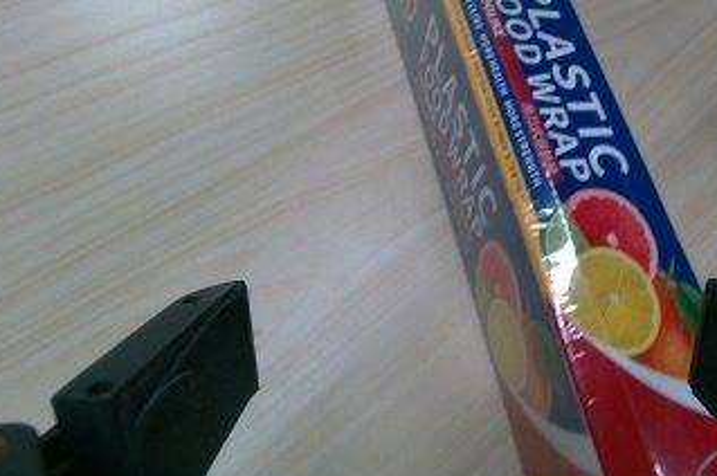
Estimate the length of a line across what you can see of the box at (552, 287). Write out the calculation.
Actual span ~ 7.0 cm
Opposite edges: (481, 320), (674, 233)
Span in pixels = sqrt((674 - 481)**2 + (320 - 233)**2) = 212 px
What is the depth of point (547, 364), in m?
0.14
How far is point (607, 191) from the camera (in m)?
0.15
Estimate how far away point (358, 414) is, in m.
0.17
